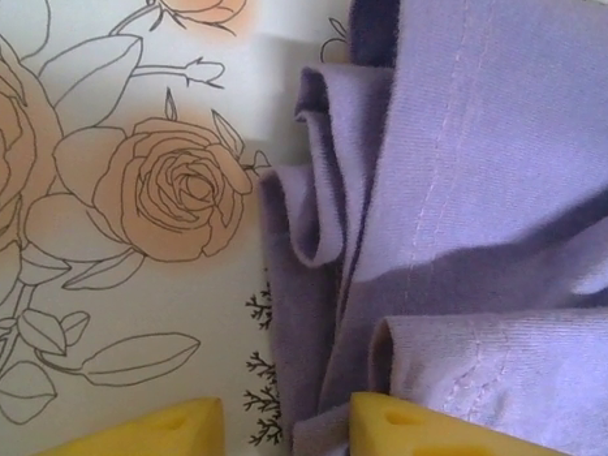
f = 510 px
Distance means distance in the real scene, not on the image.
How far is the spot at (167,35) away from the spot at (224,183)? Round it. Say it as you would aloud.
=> Three centimetres.
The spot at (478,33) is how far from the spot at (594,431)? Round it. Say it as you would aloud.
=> Nine centimetres.
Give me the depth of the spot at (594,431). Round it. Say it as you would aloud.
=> Eleven centimetres.
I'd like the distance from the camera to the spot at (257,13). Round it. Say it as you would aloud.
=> Ten centimetres.
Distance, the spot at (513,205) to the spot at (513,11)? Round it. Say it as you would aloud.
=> Four centimetres.
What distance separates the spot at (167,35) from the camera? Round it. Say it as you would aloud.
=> Nine centimetres.
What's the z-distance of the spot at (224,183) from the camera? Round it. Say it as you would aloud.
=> Ten centimetres.
